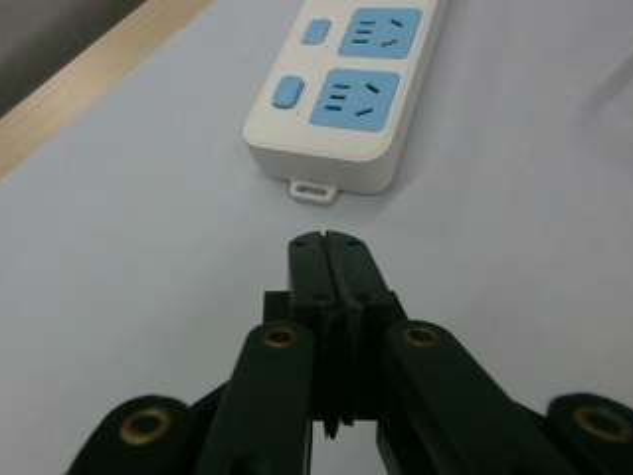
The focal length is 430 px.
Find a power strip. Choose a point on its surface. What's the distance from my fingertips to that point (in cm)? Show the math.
Where the fingertips would meet: pixel (325, 266), depth ~ 11.4 cm
Power strip: pixel (345, 90), depth ~ 19.6 cm
Forward = object depth - fingertip depth = 19.6 - 11.4 = 8.2 cm
Right of the fingertips ~ 1.6 cm
Down from the fingertips ~ -7.5 cm
Distance = sqrt(forward**2 + right**2 + down**2) = sqrt(8.2**2 + 1.6**2 + (-7.5)**2) = 11.2 cm
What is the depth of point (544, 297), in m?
0.166
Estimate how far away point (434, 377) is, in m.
0.063
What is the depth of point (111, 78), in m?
0.336
